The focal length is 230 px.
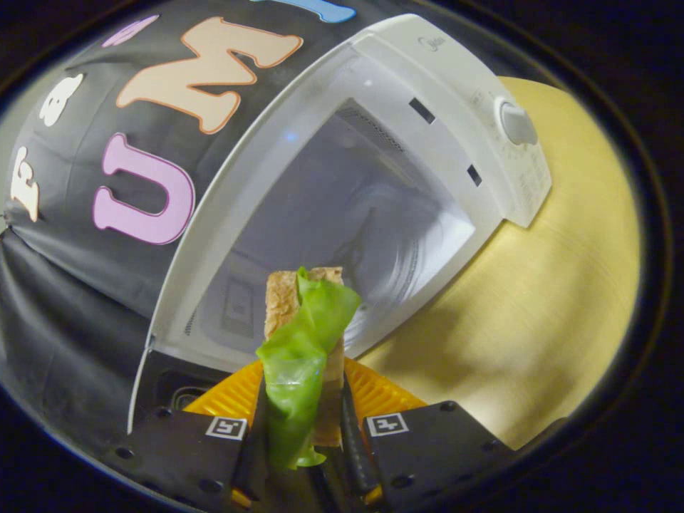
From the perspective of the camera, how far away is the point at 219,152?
387 millimetres

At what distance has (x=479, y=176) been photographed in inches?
6.80

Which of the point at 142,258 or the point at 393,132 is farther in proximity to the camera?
the point at 142,258

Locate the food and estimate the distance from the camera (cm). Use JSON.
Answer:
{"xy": [300, 349], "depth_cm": 9.5}

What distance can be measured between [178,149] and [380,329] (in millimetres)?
539

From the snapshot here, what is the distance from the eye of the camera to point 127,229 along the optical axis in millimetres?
394

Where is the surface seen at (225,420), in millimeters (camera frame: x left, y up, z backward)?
(39, -70, -54)

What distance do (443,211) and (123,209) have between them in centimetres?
67.4

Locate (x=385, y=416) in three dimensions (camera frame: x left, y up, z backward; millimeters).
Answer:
(-21, -68, -65)

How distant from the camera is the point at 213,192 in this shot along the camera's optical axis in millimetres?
119

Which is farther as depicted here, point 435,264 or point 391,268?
point 391,268

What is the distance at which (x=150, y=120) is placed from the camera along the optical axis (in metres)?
0.263

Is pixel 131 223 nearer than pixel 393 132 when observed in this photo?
No

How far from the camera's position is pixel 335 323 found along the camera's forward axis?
11.4cm

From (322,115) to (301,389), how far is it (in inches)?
6.57

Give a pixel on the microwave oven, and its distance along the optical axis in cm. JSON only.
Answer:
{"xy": [399, 107], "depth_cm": 12.3}

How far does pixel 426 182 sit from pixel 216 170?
0.431m

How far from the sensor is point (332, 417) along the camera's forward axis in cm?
9.2

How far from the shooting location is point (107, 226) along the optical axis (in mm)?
358
